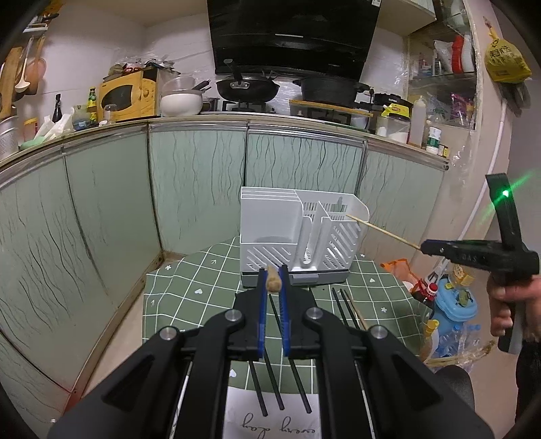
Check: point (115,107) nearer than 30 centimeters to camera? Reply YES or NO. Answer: NO
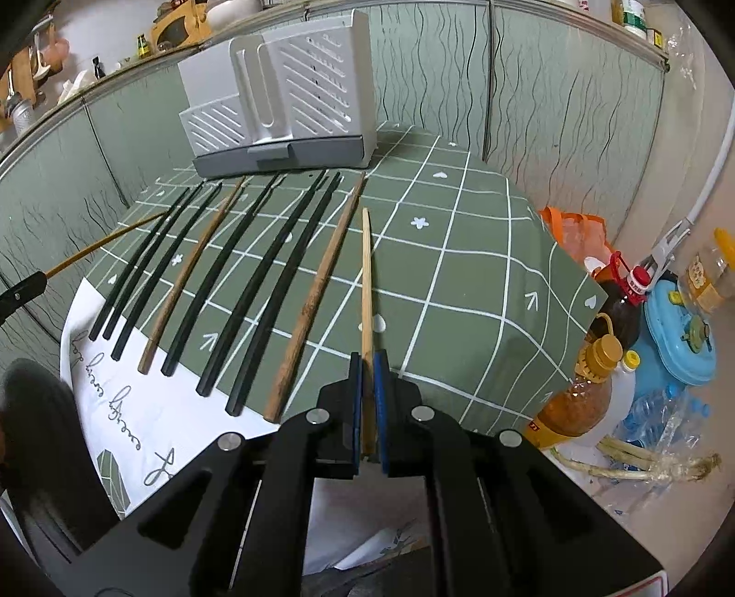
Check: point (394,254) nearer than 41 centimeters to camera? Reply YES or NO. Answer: YES
